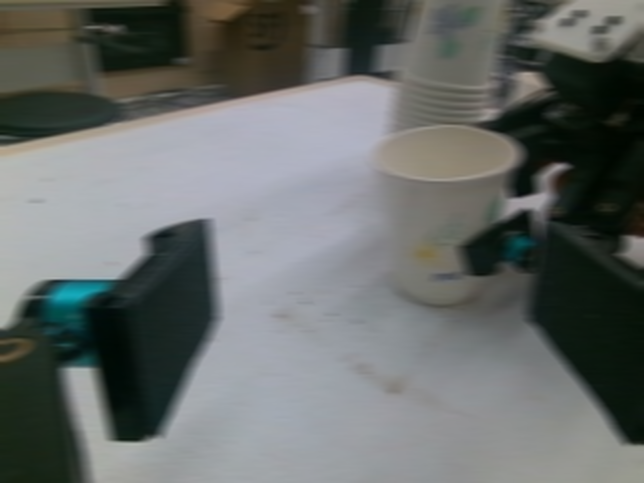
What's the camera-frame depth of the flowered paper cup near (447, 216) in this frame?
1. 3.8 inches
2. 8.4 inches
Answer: 2
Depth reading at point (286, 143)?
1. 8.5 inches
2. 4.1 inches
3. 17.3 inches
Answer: 3
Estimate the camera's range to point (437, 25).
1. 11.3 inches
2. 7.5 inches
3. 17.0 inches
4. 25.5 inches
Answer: 1
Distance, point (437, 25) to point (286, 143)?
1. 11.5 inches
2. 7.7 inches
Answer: 2
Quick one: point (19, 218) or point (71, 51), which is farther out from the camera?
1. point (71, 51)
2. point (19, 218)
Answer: 1
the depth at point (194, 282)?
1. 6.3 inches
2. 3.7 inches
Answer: 2
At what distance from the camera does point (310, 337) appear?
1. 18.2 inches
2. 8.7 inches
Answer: 2
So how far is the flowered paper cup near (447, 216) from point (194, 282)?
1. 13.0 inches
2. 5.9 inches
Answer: 2
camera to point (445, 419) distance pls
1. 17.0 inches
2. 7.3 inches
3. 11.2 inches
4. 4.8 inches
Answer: 2
